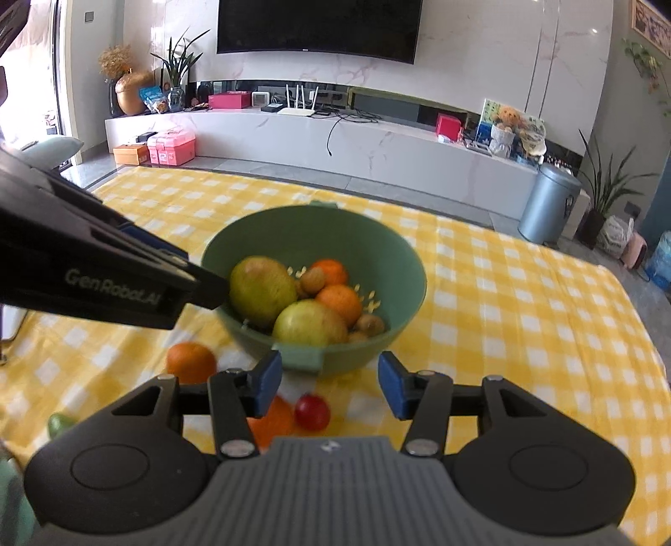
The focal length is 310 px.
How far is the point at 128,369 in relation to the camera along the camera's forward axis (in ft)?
0.802

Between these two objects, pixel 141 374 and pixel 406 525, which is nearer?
pixel 406 525

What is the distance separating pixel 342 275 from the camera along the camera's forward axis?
332mm

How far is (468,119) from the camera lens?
1.555m

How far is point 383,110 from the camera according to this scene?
169.6 cm

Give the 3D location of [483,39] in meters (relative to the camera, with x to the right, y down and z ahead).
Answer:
(0.838, -1.335, 1.183)

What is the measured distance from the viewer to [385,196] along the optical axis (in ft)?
5.044

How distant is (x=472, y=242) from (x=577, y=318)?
0.705 ft

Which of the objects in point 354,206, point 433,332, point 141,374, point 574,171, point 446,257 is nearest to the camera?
point 141,374

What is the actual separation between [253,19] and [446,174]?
1.462 meters

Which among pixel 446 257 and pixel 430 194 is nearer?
pixel 446 257

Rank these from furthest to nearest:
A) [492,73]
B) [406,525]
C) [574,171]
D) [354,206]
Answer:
[574,171] > [492,73] > [354,206] > [406,525]

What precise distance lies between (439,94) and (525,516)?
6.288ft

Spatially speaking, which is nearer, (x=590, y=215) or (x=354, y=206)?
(x=354, y=206)

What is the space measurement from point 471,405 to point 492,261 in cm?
42.2

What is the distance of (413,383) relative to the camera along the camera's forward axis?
0.324ft

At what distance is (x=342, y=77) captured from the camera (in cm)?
156.6

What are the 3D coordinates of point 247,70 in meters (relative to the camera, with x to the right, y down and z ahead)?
(-0.537, -1.365, 1.640)

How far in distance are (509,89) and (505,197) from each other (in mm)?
652

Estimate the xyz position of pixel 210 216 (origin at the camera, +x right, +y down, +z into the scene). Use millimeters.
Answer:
(-189, -103, 460)

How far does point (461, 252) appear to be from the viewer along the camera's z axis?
0.452m

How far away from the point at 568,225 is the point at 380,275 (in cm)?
175.6

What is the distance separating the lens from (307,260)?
1.192 ft
